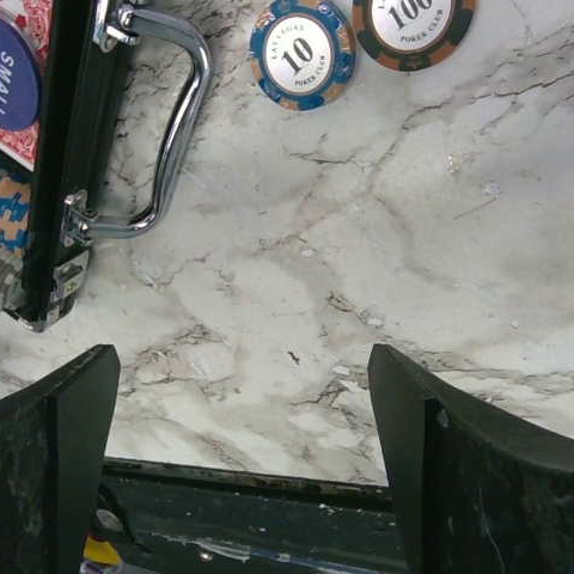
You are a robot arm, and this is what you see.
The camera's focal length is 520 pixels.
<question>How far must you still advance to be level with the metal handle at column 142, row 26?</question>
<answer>0.114 metres.</answer>
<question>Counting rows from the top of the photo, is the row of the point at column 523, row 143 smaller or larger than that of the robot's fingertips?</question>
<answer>Smaller.</answer>
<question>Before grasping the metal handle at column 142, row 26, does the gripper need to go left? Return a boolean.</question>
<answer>True</answer>
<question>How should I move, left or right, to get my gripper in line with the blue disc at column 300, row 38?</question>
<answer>Right.</answer>
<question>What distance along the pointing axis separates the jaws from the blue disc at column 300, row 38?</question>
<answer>0.111 metres.</answer>
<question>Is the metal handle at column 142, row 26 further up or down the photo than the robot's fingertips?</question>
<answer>Up.</answer>
